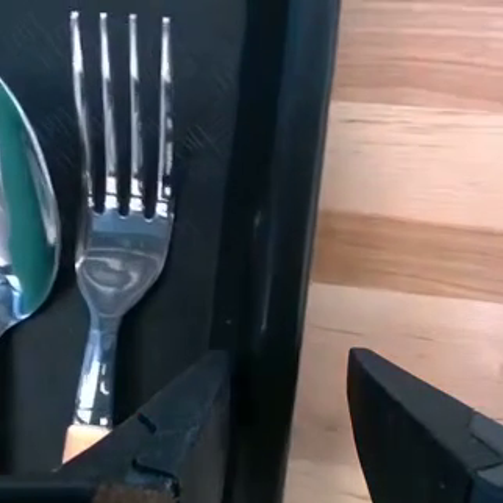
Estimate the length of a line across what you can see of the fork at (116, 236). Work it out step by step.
Physical size: about 2.2 cm
Edge pixels: (79, 236), (170, 238)
Apparent size = sqrt((170 - 79)^2 + (238 - 236)^2) = 91 px
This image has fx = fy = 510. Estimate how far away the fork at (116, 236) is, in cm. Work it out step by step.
Depth = focal length * physical size / apparent size = 510 * 2.2 / 91 = 12.3 cm
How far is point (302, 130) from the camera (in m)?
0.11
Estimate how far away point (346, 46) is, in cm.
12.1
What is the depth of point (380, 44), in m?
0.12
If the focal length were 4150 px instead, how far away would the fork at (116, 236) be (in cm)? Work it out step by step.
Depth = focal length * physical size / apparent size = 4150 * 2.2 / 91 = 100.3 cm
